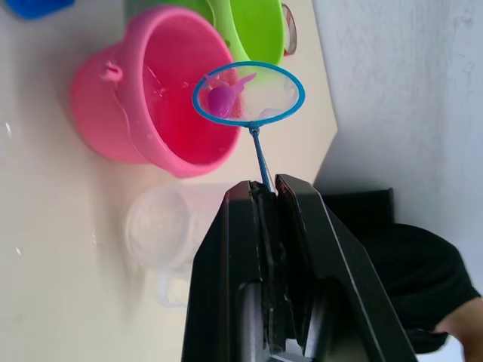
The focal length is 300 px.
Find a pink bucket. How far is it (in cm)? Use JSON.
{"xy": [136, 116], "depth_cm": 17.9}
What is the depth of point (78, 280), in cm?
23.0
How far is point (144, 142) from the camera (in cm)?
18.5
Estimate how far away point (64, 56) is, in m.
0.220
